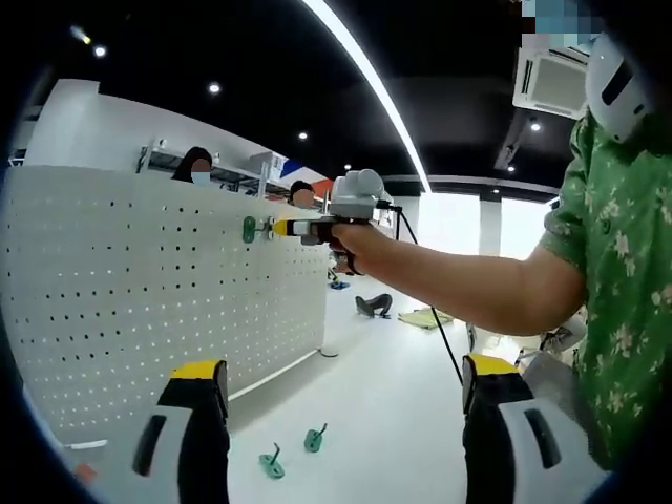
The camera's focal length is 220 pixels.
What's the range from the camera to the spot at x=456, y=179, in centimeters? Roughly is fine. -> 443
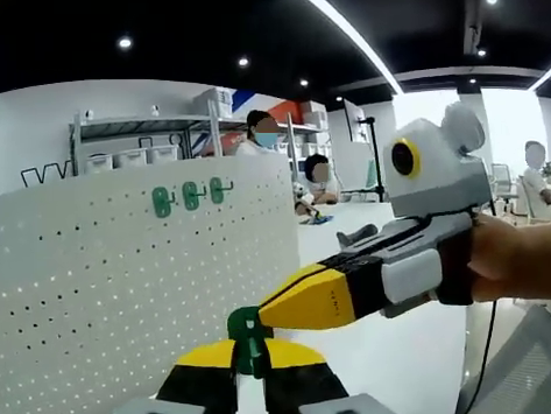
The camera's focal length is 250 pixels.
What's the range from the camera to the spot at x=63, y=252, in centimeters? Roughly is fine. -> 21
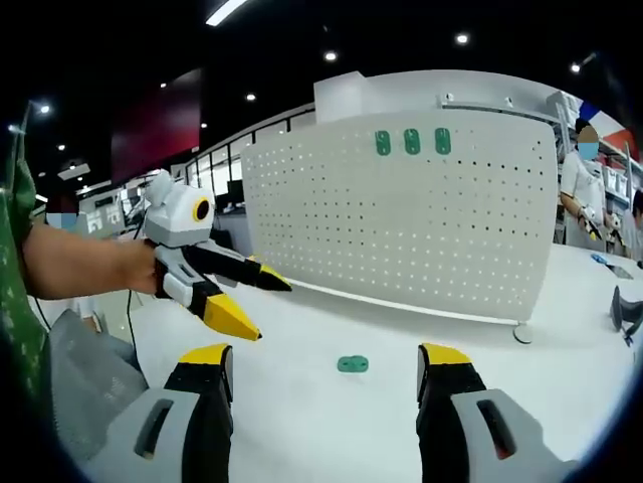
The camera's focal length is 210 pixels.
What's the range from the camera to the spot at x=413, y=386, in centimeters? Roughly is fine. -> 22
